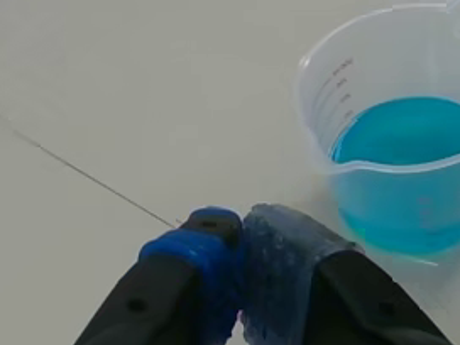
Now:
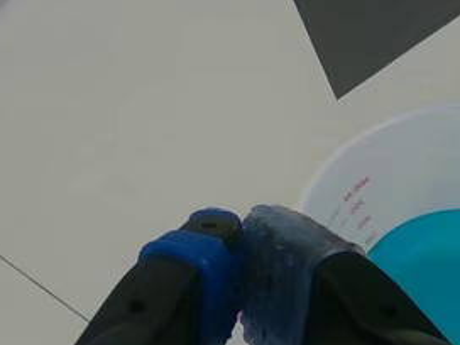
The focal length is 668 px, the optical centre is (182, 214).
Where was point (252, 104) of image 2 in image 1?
[256, 31]
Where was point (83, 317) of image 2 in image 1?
[110, 189]
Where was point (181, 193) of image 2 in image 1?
[195, 97]
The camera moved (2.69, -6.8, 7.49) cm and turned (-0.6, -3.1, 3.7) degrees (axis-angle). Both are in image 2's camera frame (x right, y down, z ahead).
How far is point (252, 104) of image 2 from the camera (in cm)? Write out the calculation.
In image 1: (256, 31)
Lens distortion: small
Without the rotation = (256, 31) rotated by (0.6, 3.1, -3.7) degrees = (281, 17)
Parallax in y = 17 - 104 = -87 px
Pixels from centre = 17 - 214 = -197 px
Depth = (focal length · move down - pixels from centre · move ahead) / parallax = (668 · (-6.8) - (-197) · 7.49) / (-87) = (-4542.4 - (-1475.53)) / (-87) = -3066.87 / (-87) = 35.3 cm
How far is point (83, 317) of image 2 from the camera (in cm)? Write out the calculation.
In image 1: (110, 189)
Lens distortion: small
Without the rotation = (110, 189) rotated by (0.6, 3.1, -3.7) degrees = (145, 186)
Parallax in y = 186 - 317 = -131 px
Pixels from centre = 186 - 214 = -28 px
Depth = (focal length · move down - pixels from centre · move ahead) / parallax = (668 · (-6.8) - (-28) · 7.49) / (-131) = (-4542.4 - (-209.72)) / (-131) = -4332.68 / (-131) = 33.1 cm
